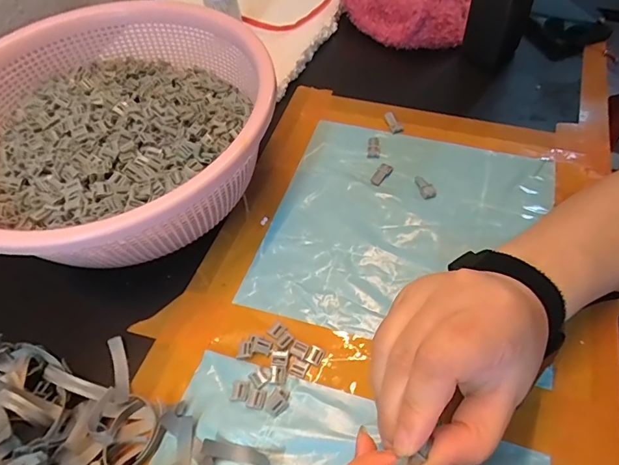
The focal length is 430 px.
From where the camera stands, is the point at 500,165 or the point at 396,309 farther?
the point at 500,165

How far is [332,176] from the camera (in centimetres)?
41.9

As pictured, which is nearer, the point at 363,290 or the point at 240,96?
the point at 363,290

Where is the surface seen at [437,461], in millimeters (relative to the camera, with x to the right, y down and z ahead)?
(57, 102, 189)

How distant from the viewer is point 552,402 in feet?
0.947

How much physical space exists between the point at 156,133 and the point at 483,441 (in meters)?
0.336

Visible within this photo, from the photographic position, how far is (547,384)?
293 mm

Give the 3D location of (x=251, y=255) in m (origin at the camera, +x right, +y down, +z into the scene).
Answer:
(-0.050, 0.020, 0.377)

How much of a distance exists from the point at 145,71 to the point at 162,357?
28.3 centimetres

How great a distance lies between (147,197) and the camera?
1.118ft

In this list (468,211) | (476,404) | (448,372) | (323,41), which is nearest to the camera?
(448,372)

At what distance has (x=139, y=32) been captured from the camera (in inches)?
17.45

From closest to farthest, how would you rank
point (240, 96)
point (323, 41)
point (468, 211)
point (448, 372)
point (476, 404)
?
point (448, 372), point (476, 404), point (468, 211), point (240, 96), point (323, 41)

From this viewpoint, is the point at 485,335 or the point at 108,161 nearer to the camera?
the point at 485,335

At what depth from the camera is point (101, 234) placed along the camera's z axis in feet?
0.971

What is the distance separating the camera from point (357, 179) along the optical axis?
414 mm

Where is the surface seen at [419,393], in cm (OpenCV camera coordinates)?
(4.7, 6.9, 18.2)

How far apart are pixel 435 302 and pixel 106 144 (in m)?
0.302

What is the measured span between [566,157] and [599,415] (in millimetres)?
234

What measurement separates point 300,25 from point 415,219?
0.285 metres

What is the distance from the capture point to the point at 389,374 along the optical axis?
7.94 inches

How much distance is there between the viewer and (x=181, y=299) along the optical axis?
14.12 inches

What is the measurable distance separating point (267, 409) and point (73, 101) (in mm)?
317
